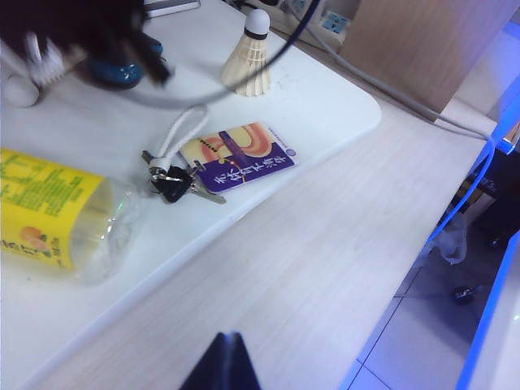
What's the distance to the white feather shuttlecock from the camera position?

40.4 cm

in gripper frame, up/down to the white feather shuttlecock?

Up by 1.5 cm

